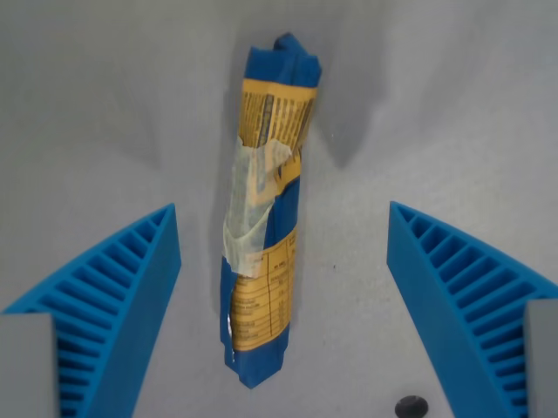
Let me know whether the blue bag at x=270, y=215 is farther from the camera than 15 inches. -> No
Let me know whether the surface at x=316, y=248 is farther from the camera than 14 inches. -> No
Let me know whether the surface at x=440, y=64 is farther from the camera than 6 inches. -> Yes
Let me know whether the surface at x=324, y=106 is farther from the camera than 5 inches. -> Yes
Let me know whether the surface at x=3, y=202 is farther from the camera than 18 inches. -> No
